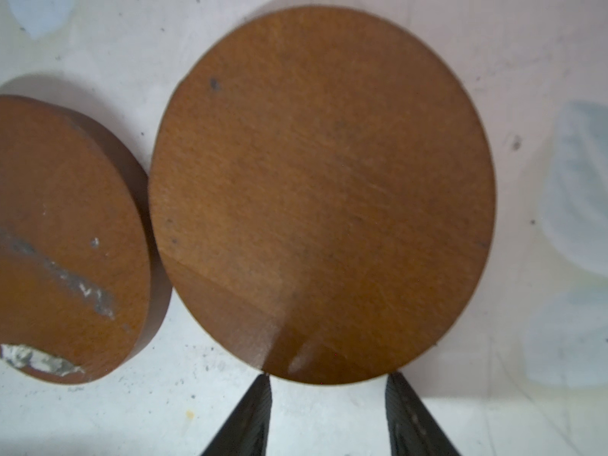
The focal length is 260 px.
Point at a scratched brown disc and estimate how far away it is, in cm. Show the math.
Position in the image: (70, 287)
Edge pixels: (70, 110), (70, 383)
Apparent size = 383 - 110 = 273 px
Actual size ~ 10.4 cm
Distance = focal length * actual size / apparent size = 260 * 10.4 / 273 = 9.9 cm
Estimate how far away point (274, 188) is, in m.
0.080
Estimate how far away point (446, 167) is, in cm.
7.0
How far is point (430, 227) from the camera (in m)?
0.073
